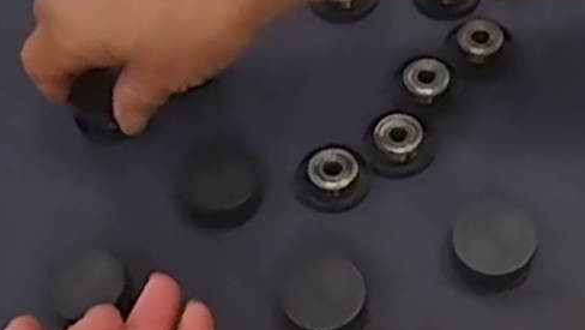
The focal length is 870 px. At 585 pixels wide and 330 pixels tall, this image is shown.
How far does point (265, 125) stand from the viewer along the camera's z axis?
40.1 cm

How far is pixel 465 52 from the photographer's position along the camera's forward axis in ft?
1.343

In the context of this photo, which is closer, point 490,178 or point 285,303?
point 285,303

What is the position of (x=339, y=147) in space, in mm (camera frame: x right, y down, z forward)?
(21, -8, 390)

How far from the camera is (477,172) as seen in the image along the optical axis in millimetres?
384

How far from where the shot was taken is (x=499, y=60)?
411mm

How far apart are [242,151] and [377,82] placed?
0.071m

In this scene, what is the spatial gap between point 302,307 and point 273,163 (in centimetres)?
8.1

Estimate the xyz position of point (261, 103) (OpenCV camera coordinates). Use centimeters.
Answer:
(-1.4, -2.8, 40.7)

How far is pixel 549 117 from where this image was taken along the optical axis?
0.400 meters

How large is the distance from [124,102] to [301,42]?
9.6 cm

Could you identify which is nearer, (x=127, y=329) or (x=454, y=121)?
(x=127, y=329)

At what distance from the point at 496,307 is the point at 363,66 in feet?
0.446

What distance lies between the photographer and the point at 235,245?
372 mm

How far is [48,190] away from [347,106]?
141mm

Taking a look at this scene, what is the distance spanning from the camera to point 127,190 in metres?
0.391

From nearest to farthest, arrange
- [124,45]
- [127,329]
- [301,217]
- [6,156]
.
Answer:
[127,329]
[124,45]
[301,217]
[6,156]

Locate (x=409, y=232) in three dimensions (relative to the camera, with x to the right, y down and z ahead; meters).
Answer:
(0.050, 0.028, 0.367)

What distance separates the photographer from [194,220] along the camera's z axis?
378mm

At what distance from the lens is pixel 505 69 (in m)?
0.410

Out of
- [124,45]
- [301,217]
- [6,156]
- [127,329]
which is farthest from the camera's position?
[6,156]

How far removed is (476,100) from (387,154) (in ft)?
0.176

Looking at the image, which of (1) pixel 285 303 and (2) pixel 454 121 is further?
(2) pixel 454 121
